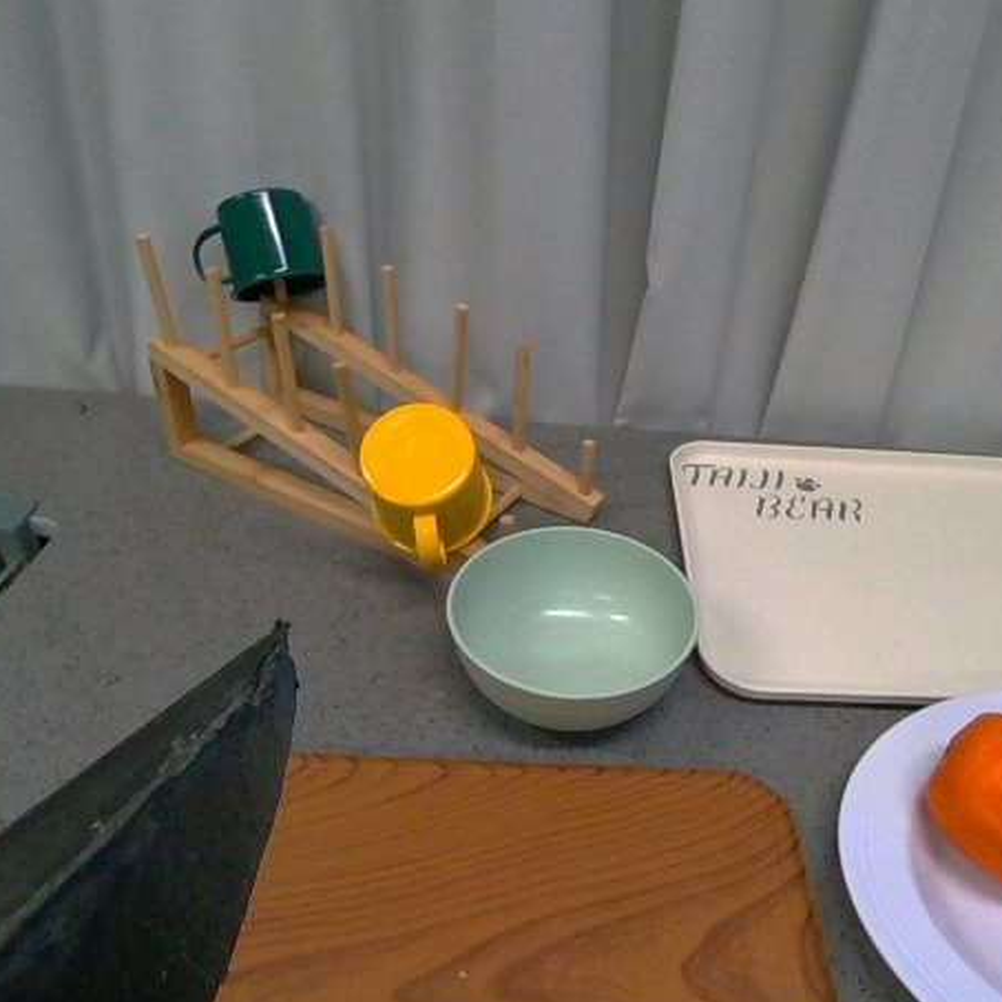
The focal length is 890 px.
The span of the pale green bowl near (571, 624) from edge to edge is 13.3 centimeters.
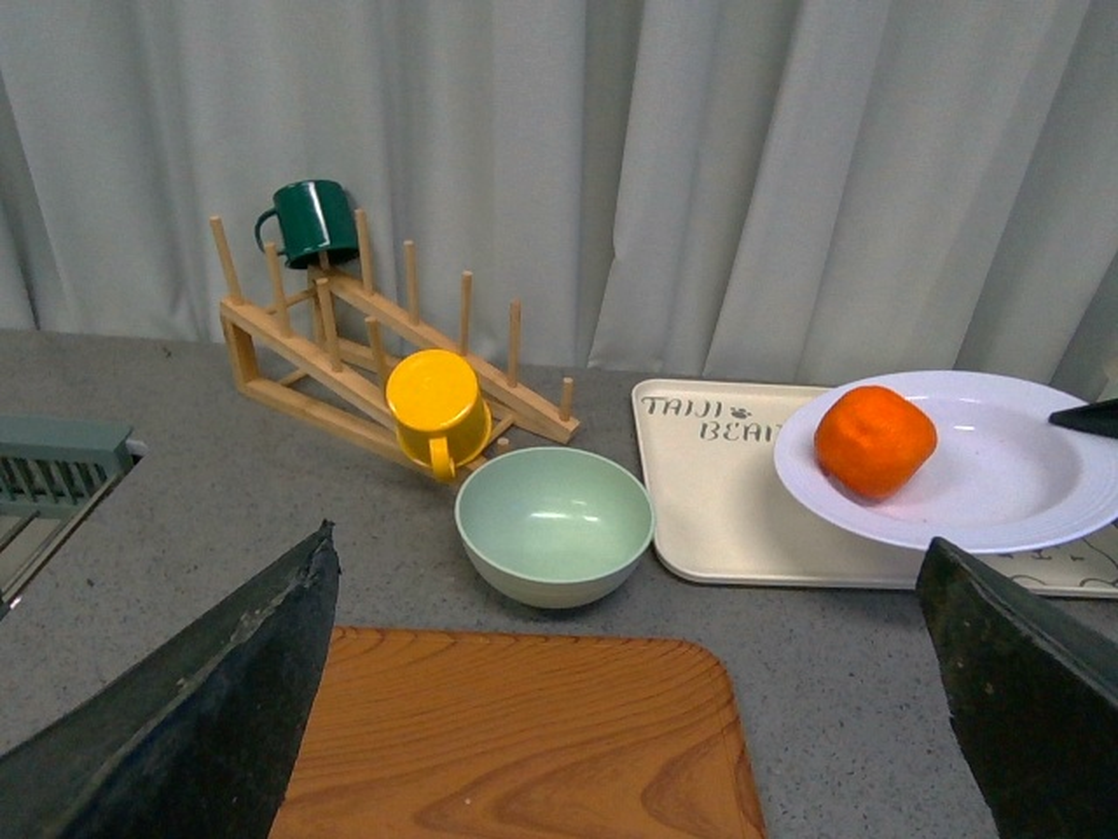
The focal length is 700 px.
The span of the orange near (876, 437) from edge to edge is 7.4 centimeters.
